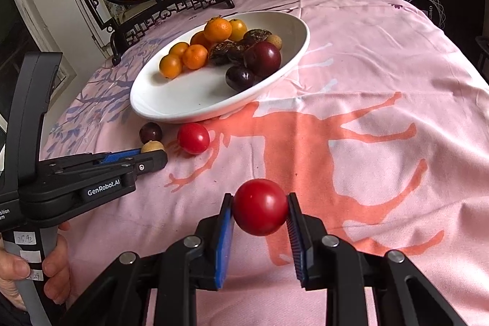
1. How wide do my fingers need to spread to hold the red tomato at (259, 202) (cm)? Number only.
2.7
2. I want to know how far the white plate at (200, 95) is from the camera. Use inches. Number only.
10.0
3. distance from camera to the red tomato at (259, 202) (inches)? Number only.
4.0
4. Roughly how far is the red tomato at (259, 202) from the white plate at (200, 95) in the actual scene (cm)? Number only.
19.1
